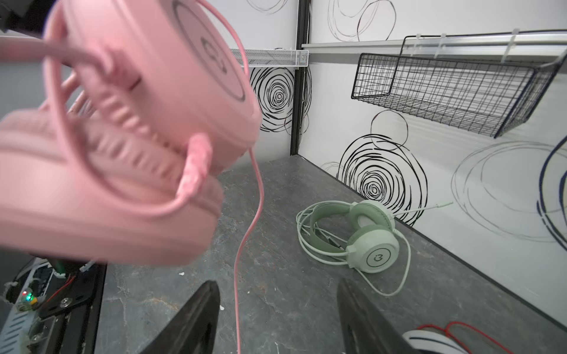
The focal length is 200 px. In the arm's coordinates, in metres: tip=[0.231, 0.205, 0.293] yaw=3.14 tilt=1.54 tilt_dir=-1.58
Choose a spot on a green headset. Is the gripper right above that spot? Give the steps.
Green headset: at (369, 253)
Going straight down, the gripper lands: below the image
Offset right in the image ≈ 0.195 m
Offset up in the image ≈ 0.215 m
Image right, in the arm's axes = (cos(yaw), sin(yaw)) = (cos(3.14), sin(3.14)) = (-1.000, 0.002)
Image up, in the arm's axes = (-sin(yaw), cos(yaw)) = (-0.002, -1.000)
Move = offset right × image right + offset up × image up = 0.195 × (-1.000, 0.002) + 0.215 × (-0.002, -1.000) = (-0.195, -0.215) m
Target = tip + move = (0.231, 0.205) + (-0.195, -0.215) = (0.036, -0.010) m
Distance to move = √((-0.195)² + (-0.215)²) = 0.290 m
Lined up (within 0.02 m)? 0.290 ≥ 0.02, so no
